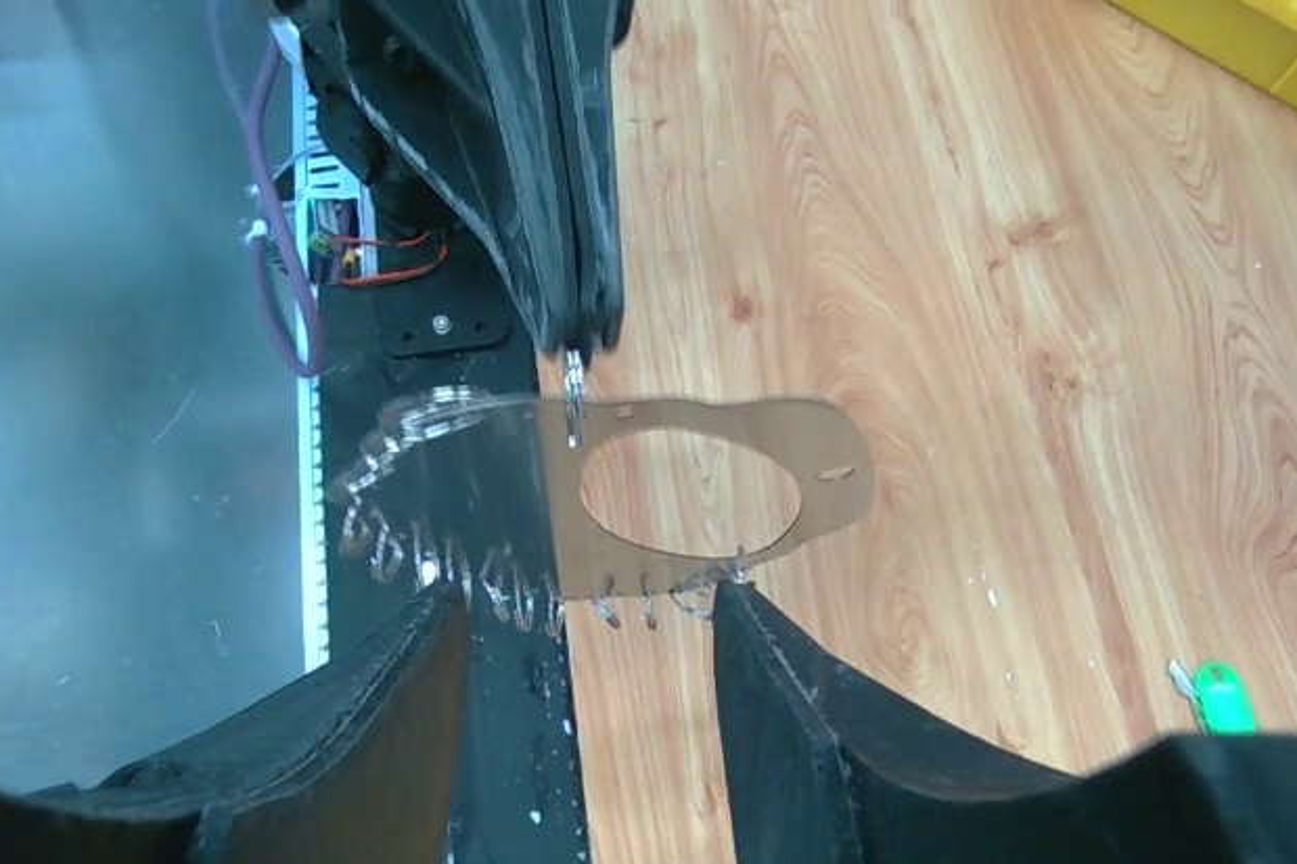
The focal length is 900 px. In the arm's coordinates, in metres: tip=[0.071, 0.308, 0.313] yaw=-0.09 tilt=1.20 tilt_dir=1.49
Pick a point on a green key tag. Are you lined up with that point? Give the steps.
Green key tag: pixel (1224, 706)
Where the gripper would land, going straight down: (601, 731)
Offset right in the image: about 0.292 m
Offset up in the image: about 0.008 m
Image right, in the arm's axes = (cos(yaw), sin(yaw)) = (cos(-0.09), sin(-0.09)) = (0.996, -0.090)
Image up, in the arm's axes = (-sin(yaw), cos(yaw)) = (0.090, 0.996)
Move = offset right * image right + offset up * image up = 0.292 * (0.996, -0.090) + 0.008 * (0.090, 0.996) = (0.292, -0.018) m
Target = tip + move = (0.071, 0.308) + (0.292, -0.018) = (0.363, 0.290) m
Length of the move = sqrt(0.292^2 + (-0.018)^2) = 0.293 m
Lined up (within 0.02 m)? 0.293 >= 0.02, so no
